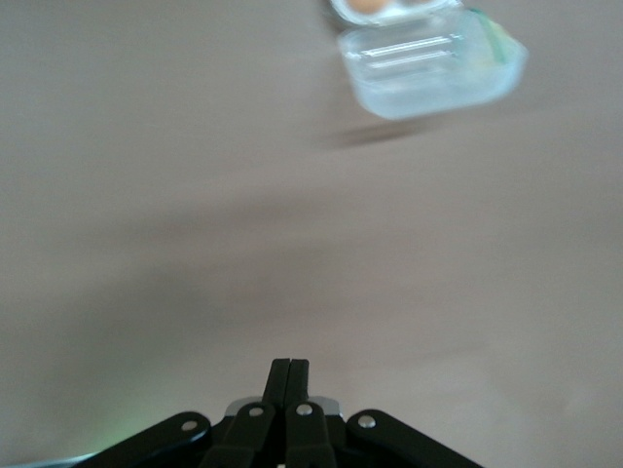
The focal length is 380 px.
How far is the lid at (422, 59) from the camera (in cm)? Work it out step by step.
Actual size ≈ 16.0 cm
Edges: (343, 59), (526, 59)
Size in the image = 526 - 343 = 183 px
Distance = focal length · actual size / size in the image = 380 · 16.0 / 183 = 33.2 cm
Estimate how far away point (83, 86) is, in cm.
32.7
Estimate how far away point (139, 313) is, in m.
0.407
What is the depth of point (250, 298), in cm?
40.3
